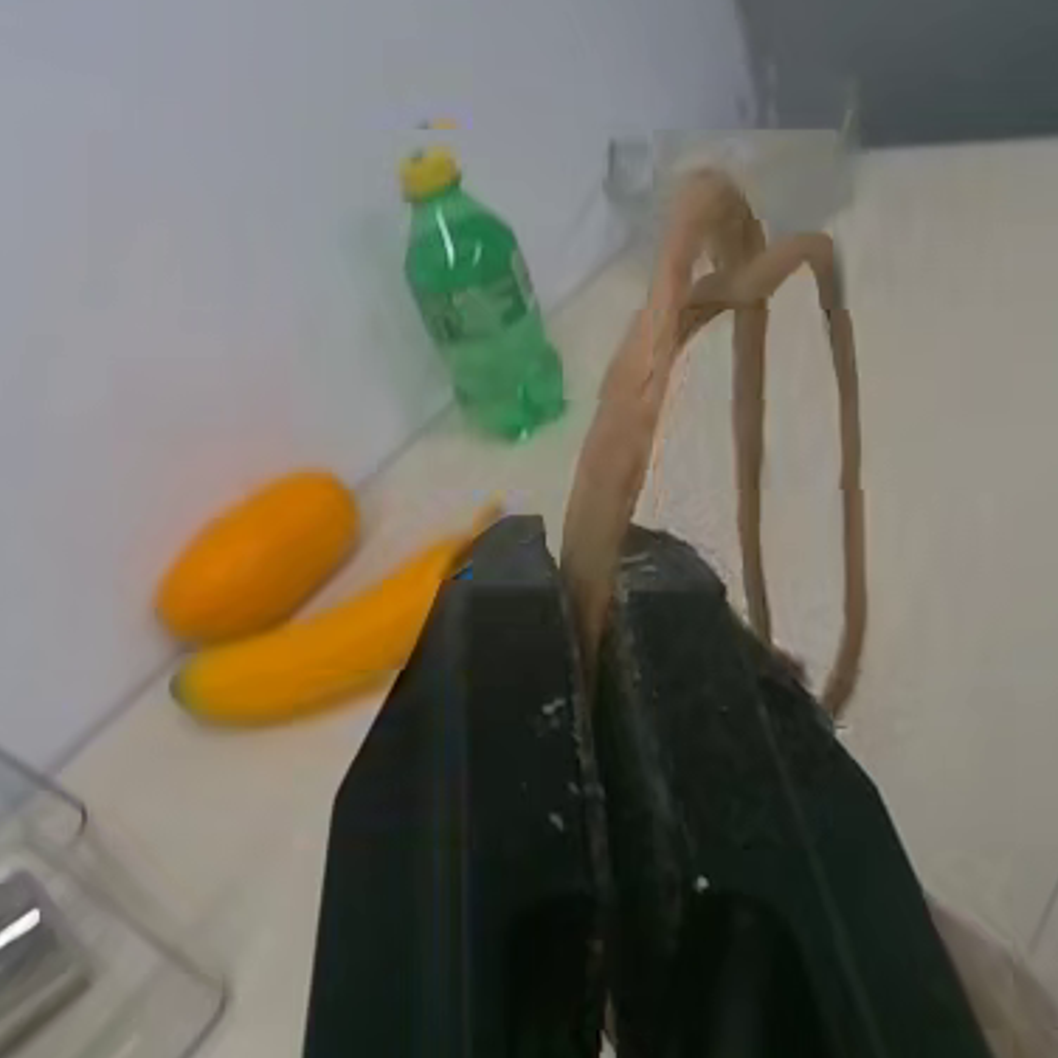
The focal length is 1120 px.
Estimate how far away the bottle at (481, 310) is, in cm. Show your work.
Actual span ≈ 16.3 cm
Edges: (417, 150), (530, 432)
Span in the image = √((530 - 417)² + (432 - 150)²) = 304 px
Distance = focal length × actual span / span in the image = 1120 × 16.3 / 304 = 60.1 cm
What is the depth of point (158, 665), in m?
0.549
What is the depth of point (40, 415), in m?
0.503
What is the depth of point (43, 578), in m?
0.509
